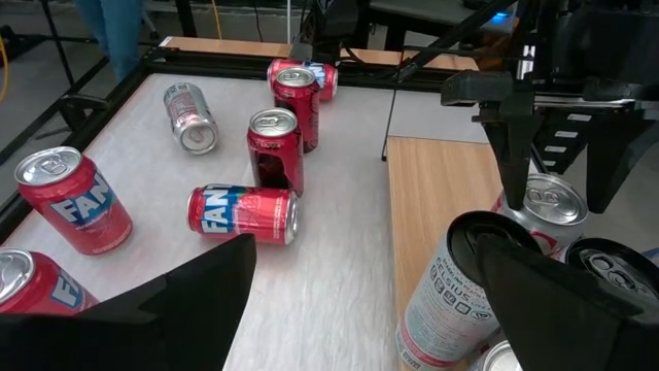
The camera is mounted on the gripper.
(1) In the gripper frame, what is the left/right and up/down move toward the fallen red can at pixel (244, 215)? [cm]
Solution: Left 10.9 centimeters and down 10.0 centimeters
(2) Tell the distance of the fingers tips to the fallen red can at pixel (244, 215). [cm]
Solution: Approximately 28.4 centimeters
